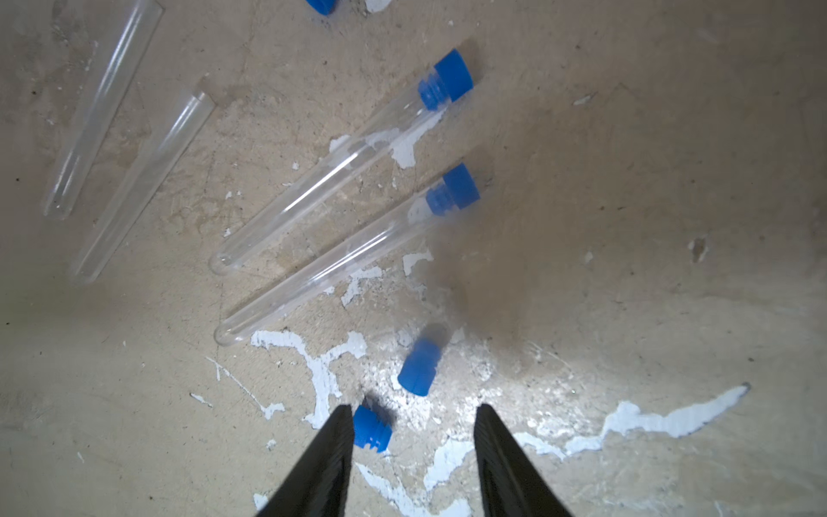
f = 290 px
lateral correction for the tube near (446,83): right
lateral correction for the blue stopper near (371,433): left
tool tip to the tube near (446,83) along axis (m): 0.072
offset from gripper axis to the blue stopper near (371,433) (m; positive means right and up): -0.020, -0.047
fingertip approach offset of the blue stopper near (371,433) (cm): 2.8
